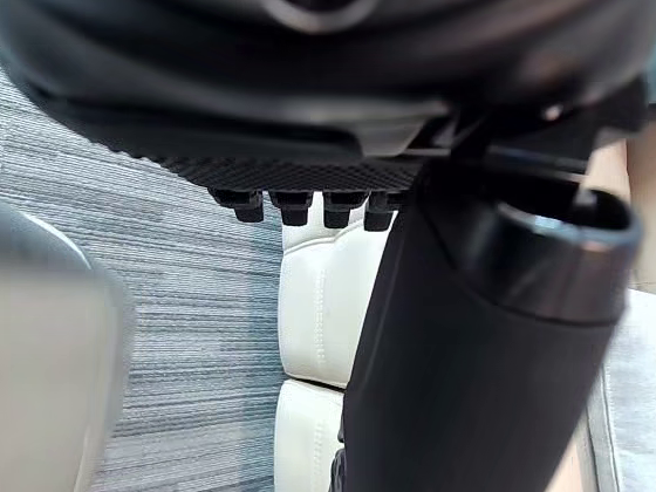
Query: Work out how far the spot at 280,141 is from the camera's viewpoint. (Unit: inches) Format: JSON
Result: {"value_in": 2.0}
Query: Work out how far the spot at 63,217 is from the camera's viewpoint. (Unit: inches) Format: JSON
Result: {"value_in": 19.2}
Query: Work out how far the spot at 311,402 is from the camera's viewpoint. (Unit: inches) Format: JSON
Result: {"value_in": 18.9}
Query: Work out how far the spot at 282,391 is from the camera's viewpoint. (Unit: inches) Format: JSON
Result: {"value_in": 21.7}
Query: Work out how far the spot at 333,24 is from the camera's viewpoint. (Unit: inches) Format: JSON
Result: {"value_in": 1.5}
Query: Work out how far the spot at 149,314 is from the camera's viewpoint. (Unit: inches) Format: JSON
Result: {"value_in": 20.8}
